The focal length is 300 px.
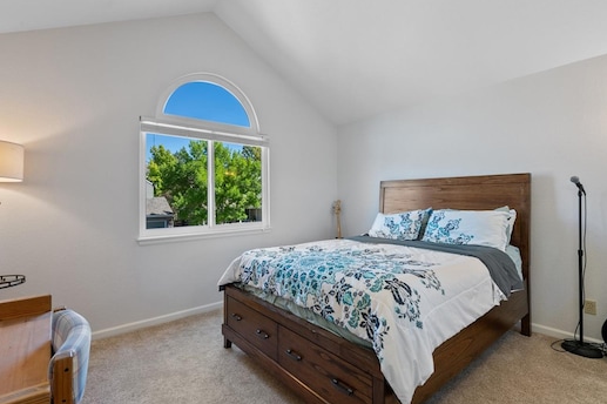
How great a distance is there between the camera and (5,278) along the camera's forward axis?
7.44 ft

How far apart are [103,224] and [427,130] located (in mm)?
3528

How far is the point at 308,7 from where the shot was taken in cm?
285

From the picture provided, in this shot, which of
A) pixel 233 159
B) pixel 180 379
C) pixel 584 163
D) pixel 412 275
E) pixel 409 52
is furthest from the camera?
pixel 233 159

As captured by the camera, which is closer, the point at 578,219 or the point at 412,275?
the point at 412,275

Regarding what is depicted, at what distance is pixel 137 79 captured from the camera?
2.88 meters

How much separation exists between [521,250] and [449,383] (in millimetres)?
1490

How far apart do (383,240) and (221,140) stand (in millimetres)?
2108

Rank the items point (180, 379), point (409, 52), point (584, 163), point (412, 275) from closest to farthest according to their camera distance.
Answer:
point (412, 275)
point (180, 379)
point (584, 163)
point (409, 52)

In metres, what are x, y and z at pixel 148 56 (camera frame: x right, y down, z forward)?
(-1.53, -1.43, 2.94)

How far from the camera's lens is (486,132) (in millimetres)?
3085

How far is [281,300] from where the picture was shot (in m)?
2.03

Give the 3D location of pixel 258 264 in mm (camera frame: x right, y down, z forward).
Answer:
(-329, 459, 2233)

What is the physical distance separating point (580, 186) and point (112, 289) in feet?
13.1

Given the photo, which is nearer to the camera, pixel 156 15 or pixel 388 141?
pixel 156 15

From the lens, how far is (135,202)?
9.43 feet

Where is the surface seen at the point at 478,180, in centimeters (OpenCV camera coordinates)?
(177, -22, 308)

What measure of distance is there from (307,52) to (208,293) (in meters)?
2.91

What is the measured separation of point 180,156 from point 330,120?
2284 mm

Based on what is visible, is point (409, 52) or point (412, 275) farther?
point (409, 52)

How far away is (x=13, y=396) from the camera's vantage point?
2.12ft

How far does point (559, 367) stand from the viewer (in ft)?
7.17

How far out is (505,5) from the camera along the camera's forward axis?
7.44ft
